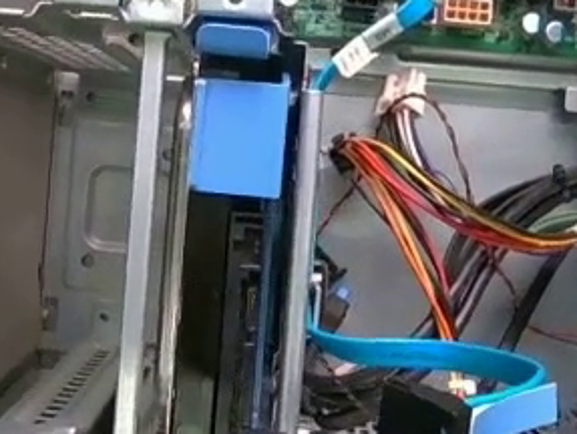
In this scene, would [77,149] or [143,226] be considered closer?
[143,226]

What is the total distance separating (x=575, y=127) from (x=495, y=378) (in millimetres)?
161

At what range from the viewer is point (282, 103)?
0.182 meters

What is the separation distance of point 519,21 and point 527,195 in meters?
0.079

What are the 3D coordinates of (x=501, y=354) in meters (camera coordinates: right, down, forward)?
(0.054, 0.035, 0.208)

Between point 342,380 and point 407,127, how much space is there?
0.102m

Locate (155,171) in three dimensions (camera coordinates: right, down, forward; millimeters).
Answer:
(-31, -11, 187)

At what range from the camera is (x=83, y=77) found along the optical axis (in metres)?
0.331

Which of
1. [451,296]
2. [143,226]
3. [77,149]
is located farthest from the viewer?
[77,149]

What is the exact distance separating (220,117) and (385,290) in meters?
0.179

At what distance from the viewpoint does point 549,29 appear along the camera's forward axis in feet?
1.029

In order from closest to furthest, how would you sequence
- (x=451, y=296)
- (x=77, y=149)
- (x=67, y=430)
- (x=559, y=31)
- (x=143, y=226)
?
(x=143, y=226) → (x=67, y=430) → (x=451, y=296) → (x=559, y=31) → (x=77, y=149)

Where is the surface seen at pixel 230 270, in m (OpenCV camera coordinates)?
(-0.014, 0.012, 0.189)

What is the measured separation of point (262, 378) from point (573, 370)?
0.200m

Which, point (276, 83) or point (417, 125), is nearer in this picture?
point (276, 83)

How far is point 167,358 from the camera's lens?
0.193 m

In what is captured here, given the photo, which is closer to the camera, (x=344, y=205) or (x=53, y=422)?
(x=53, y=422)

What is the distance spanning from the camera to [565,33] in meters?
0.320

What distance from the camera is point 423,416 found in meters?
0.150

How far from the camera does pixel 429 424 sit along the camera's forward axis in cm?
14.9

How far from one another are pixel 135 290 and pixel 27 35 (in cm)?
8.6

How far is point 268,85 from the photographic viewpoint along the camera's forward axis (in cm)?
18.1

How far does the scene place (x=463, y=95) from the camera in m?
0.332
